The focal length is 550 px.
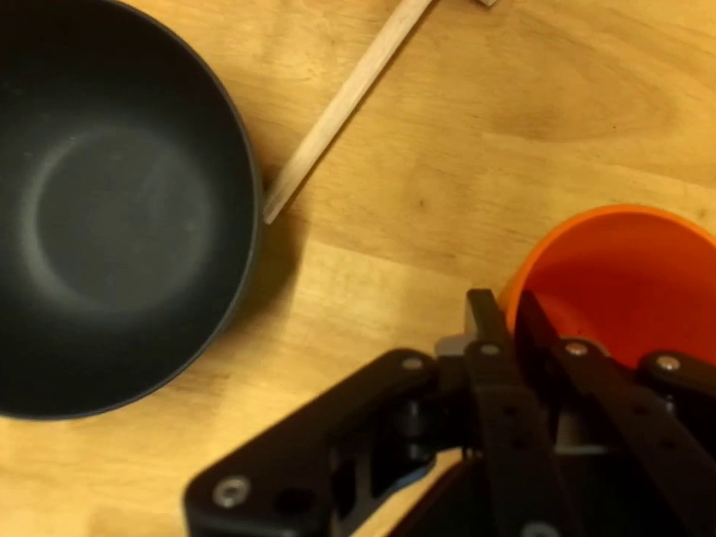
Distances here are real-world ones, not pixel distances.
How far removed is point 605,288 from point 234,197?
17.2 centimetres

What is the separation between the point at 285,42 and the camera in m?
0.285

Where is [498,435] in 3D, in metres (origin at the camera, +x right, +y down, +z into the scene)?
(0.023, 0.028, 0.088)

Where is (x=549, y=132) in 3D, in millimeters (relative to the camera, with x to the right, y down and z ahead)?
(98, -70, 273)

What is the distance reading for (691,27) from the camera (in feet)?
0.872

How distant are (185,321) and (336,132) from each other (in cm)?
11.9

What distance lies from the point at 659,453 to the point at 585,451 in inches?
0.57

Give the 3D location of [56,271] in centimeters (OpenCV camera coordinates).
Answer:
(-15.2, 0.2, 29.1)

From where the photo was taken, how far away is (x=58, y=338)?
28.0 centimetres

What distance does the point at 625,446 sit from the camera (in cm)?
8.5

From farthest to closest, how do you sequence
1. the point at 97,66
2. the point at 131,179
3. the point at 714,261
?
the point at 131,179 → the point at 97,66 → the point at 714,261

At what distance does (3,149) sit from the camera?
27.9cm

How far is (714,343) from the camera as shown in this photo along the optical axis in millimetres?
158

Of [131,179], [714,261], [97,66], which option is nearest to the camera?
[714,261]

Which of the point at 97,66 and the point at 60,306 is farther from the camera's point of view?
the point at 60,306

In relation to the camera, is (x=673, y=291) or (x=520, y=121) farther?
(x=520, y=121)

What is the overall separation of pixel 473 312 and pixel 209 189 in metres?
0.179

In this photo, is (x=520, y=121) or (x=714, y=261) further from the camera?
(x=520, y=121)

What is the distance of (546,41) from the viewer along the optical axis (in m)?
0.273

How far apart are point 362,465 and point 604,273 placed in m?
0.130

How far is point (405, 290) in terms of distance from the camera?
281mm

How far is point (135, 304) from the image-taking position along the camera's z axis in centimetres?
28.9

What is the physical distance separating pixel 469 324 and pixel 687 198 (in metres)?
0.186
